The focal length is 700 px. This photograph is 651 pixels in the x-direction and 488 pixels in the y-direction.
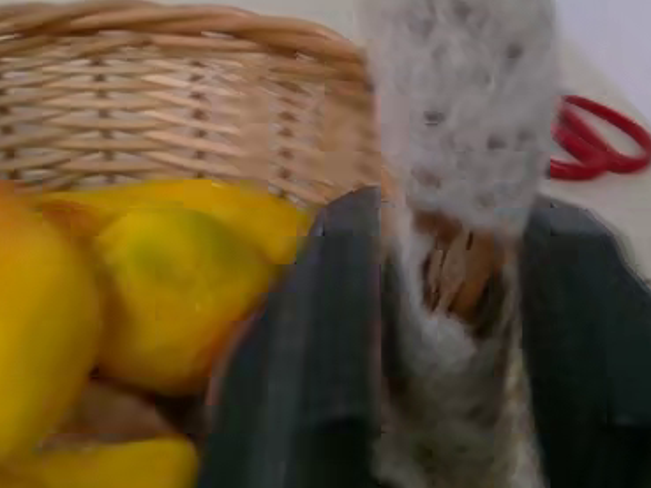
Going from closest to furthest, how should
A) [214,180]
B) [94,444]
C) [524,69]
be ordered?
1. [524,69]
2. [94,444]
3. [214,180]

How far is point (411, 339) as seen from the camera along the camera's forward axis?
0.234ft

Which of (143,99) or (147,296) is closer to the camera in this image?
(147,296)

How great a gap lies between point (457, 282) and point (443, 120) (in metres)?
0.016

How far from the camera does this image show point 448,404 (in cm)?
7.6

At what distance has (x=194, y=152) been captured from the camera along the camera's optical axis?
0.828 ft

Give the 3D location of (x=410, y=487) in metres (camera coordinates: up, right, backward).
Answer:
(-0.028, 0.010, -0.083)

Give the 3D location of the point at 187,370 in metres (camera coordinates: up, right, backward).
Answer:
(-0.032, -0.035, -0.186)

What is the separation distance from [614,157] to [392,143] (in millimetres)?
354

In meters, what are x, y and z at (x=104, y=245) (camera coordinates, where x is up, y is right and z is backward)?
(0.000, -0.056, -0.183)

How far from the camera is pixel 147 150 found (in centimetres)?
25.4

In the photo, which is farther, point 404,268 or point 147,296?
point 147,296

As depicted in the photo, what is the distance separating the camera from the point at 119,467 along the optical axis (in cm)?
16.4

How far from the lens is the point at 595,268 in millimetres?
65

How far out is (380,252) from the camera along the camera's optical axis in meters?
0.068

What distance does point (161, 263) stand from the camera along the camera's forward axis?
0.184 m

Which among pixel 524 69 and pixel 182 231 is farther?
pixel 182 231

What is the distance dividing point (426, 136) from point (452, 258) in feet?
0.041

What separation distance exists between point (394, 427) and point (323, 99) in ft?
0.546

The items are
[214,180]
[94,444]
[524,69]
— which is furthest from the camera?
[214,180]

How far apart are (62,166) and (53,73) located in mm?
33

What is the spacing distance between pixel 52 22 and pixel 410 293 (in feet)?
0.661

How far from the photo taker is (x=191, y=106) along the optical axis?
247 mm
